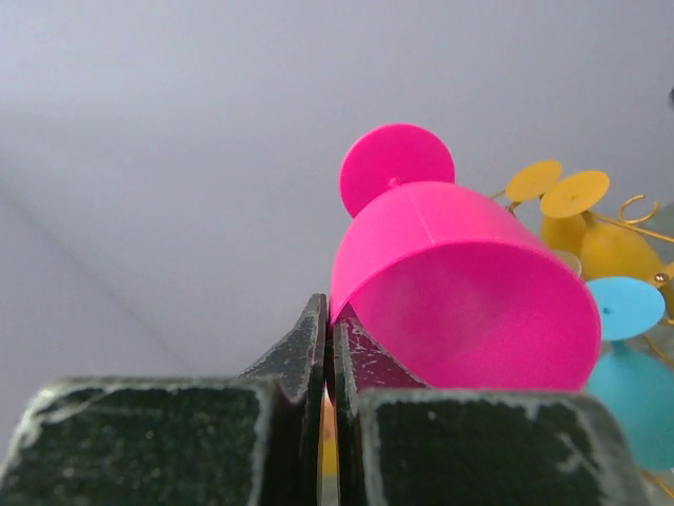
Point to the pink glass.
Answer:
(463, 285)

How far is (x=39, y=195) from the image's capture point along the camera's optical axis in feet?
2.011

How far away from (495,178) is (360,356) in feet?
2.416

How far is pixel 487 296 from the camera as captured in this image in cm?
16.6

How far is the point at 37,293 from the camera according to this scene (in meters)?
0.538

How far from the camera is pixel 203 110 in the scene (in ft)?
1.993

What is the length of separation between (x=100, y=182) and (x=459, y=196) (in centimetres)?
63.4

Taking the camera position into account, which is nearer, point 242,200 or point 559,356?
point 559,356

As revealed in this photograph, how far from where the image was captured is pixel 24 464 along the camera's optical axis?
0.094 ft

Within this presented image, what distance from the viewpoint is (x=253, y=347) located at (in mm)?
776

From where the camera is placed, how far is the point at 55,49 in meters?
0.547

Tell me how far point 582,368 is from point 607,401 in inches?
12.34

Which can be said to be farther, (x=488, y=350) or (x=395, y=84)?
(x=395, y=84)

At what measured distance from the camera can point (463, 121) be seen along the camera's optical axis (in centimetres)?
69.3

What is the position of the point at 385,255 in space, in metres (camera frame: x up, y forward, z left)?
(0.000, 0.111, -0.013)

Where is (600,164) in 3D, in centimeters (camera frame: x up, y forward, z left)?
(17.2, 77.4, -50.2)

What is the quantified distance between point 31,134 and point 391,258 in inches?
26.59

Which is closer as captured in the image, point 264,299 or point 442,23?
point 442,23
